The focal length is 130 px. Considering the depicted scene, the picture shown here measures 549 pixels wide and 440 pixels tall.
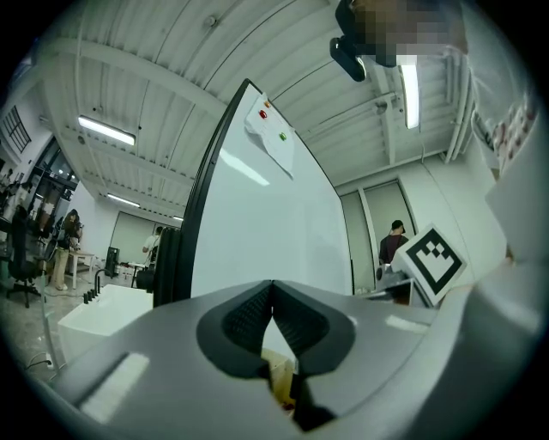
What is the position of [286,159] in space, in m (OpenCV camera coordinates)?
(0.037, -0.181, 0.370)

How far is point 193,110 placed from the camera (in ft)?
3.92

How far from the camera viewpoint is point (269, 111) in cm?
37.2

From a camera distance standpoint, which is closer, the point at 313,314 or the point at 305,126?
the point at 313,314

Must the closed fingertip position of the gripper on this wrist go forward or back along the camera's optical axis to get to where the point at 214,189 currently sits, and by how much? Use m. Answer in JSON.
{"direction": "forward", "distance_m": 0.057}

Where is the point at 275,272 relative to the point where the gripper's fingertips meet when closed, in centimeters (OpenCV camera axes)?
(-0.5, 4.7, 12.2)

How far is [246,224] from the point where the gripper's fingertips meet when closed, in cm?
11.4

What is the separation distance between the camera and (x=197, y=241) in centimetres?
13.5

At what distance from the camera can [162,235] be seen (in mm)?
103

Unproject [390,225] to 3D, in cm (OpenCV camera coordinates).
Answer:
(199.2, 10.8, 176.7)

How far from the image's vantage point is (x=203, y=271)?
132 mm

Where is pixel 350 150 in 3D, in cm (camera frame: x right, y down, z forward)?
(125.1, -112.1, 179.4)

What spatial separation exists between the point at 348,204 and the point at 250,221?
2.68m

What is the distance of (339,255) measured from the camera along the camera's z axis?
2.173 ft

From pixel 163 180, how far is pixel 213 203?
11.169 ft

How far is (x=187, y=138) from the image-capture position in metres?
1.60

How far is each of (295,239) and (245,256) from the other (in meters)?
0.16

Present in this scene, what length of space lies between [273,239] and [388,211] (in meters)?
2.58

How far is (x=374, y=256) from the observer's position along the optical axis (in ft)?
5.78

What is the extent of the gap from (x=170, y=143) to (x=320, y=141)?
240.0 centimetres

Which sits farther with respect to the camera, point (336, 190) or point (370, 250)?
point (336, 190)

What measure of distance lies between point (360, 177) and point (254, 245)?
2.80 m

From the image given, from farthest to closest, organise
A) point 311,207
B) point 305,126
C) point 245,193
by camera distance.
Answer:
1. point 305,126
2. point 311,207
3. point 245,193

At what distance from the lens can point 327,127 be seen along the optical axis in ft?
4.79

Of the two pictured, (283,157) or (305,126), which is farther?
(305,126)

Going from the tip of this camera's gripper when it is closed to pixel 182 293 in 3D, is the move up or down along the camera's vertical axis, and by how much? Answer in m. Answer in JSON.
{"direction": "down", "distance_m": 0.021}

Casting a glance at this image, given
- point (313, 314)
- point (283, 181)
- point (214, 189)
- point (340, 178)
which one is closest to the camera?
point (313, 314)
